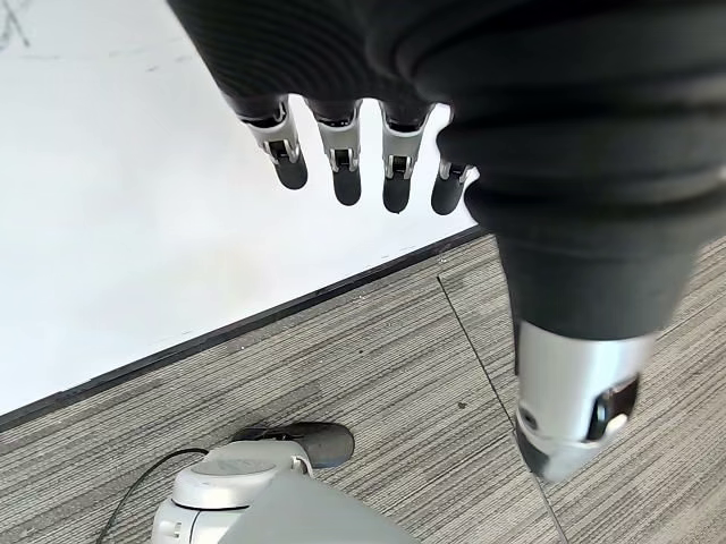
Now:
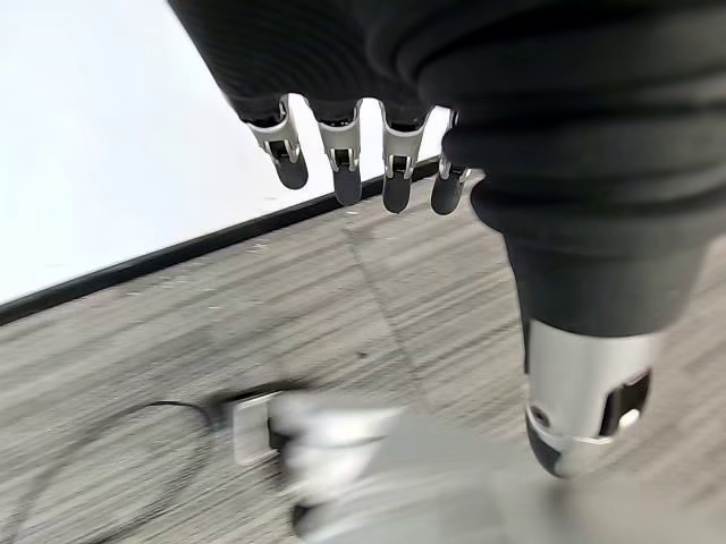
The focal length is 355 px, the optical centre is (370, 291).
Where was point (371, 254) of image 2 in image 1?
[464, 302]
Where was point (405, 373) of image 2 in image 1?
[502, 422]
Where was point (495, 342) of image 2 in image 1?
hidden
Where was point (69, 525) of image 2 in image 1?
out of view
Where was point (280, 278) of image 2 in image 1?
[381, 328]
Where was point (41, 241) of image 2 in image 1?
[177, 309]
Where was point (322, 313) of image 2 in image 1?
[422, 363]
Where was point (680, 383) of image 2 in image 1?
out of view
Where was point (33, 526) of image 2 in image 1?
out of view
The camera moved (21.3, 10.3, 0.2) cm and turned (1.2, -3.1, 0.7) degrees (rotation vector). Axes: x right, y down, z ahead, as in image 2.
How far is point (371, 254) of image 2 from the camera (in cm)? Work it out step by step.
Match in image 1: (464, 302)
Lens distortion: small
With the camera's turn undone = (464, 302) rotated by (-1.2, 3.1, -0.7) degrees = (485, 308)
Shift in x = 485 - 371 = 114 px
Pixels from centre = 485 - 370 = 115 px
Depth = (focal length * move right - pixels from centre * move ahead) / shift = (355 * 21.3 - 115 * 0.2) / 114 = (7561.5 - 23) / 114 = 7538.5 / 114 = 66.1 cm
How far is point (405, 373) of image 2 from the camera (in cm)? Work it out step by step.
Match in image 1: (502, 422)
Lens distortion: small
With the camera's turn undone = (502, 422) rotated by (-1.2, 3.1, -0.7) degrees = (527, 432)
Shift in x = 527 - 405 = 122 px
Pixels from centre = 527 - 370 = 157 px
Depth = (focal length * move right - pixels from centre * move ahead) / shift = (355 * 21.3 - 157 * 0.2) / 122 = (7561.5 - 31.4) / 122 = 7530.1 / 122 = 61.7 cm
